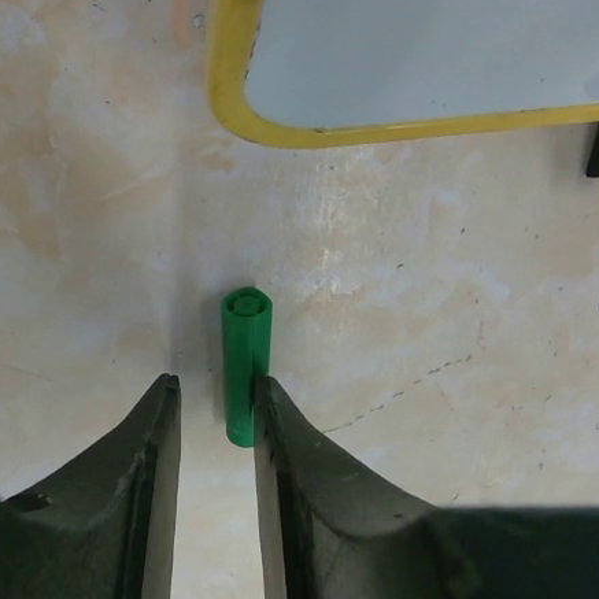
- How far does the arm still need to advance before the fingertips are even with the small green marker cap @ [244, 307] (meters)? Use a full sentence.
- Measured along the approach axis, the fingertips are short of the small green marker cap by 0.012 meters.
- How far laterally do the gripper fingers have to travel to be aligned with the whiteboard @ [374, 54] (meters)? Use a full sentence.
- The TCP must translate sideways to align with the whiteboard, by 0.024 meters to the right.
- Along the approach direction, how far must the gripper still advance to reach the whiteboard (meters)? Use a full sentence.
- The forward distance from the fingertips along the gripper's pointing direction to the whiteboard is 0.006 meters.
